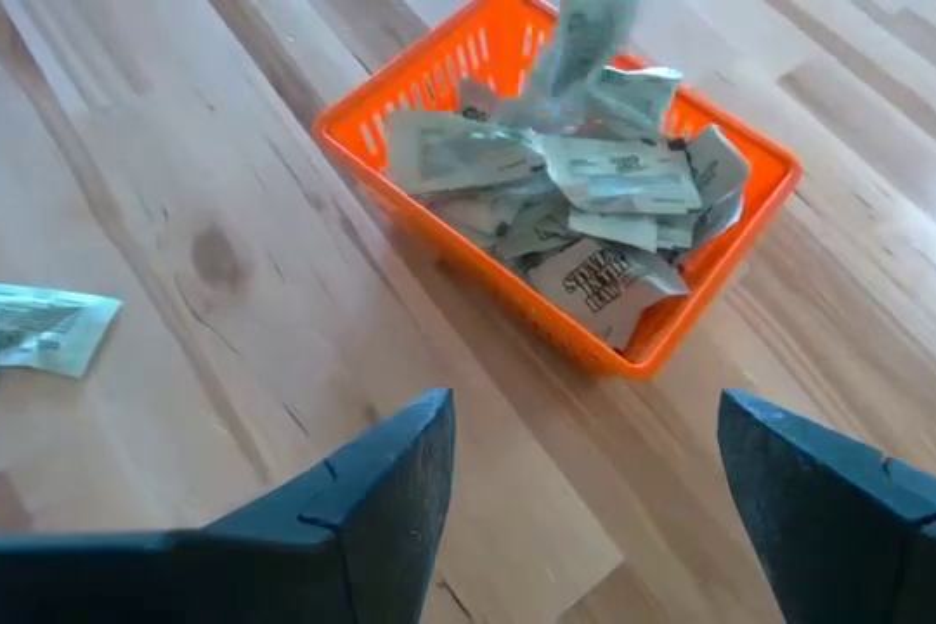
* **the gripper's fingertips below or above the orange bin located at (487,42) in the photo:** below
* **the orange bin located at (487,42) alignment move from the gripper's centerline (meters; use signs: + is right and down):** [-0.034, -0.081]
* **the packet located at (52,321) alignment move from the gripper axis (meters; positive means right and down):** [-0.210, 0.027]
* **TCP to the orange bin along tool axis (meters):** 0.183
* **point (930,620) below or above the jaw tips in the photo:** below
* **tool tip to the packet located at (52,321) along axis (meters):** 0.116
